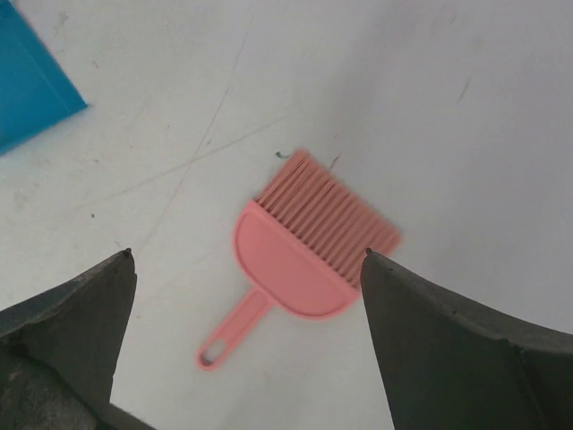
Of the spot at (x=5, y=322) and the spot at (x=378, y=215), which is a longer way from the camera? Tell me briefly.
The spot at (x=378, y=215) is the more distant one.

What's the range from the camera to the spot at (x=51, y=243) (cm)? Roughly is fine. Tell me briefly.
31 cm from the camera.

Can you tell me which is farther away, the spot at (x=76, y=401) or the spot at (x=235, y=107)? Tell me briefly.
It's the spot at (x=235, y=107).

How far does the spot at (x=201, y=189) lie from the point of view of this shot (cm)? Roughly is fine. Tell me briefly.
Roughly 33 cm from the viewpoint.

